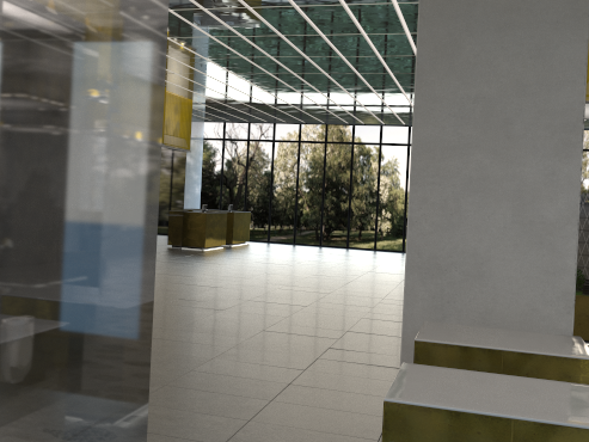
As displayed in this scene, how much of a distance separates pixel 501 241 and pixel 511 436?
612cm

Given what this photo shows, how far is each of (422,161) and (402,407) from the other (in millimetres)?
6279

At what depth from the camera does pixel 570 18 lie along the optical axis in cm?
1205

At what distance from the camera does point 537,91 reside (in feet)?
39.7

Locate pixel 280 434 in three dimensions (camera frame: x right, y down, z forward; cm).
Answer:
(-17, 203, 1031)

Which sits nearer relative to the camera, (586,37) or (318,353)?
(586,37)

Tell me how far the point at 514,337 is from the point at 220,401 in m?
3.15

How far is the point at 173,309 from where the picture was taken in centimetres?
1991

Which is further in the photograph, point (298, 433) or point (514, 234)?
point (514, 234)

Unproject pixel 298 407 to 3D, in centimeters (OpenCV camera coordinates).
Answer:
(-1, 201, 1170)

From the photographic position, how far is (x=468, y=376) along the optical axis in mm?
7444

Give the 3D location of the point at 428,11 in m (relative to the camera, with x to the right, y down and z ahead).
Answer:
(1.39, -2.31, 12.25)

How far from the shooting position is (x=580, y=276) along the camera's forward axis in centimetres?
2045

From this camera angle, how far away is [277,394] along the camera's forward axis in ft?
40.5

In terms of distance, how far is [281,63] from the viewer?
2949 centimetres

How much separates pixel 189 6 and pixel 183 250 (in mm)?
21190

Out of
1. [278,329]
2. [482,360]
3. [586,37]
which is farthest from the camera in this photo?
[278,329]

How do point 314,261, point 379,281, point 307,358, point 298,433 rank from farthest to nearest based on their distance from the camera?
1. point 314,261
2. point 379,281
3. point 307,358
4. point 298,433

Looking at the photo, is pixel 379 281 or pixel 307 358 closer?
pixel 307 358

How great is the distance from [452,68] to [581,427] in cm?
666

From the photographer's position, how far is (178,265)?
31940mm

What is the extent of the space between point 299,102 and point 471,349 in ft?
105

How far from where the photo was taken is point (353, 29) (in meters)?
23.1
